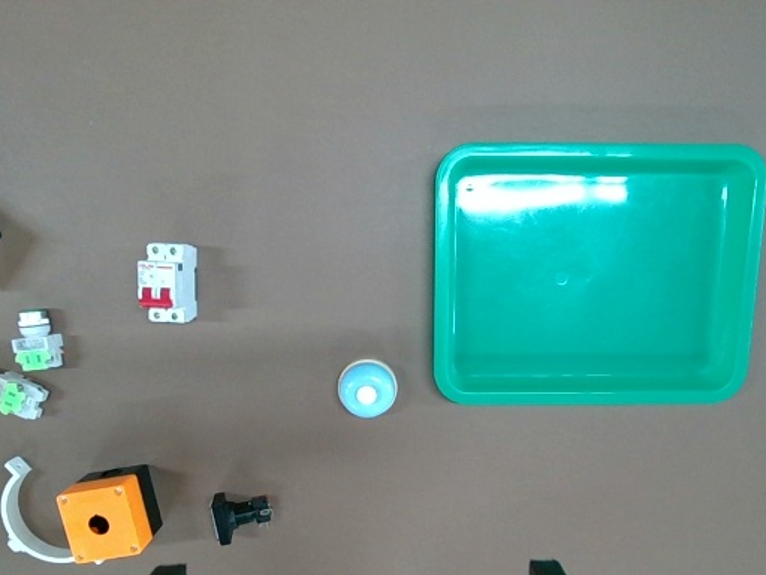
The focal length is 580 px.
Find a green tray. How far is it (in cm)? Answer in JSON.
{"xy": [597, 268], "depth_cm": 61.5}
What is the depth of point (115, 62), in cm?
57.5
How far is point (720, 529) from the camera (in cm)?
67.4
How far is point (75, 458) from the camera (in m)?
0.654
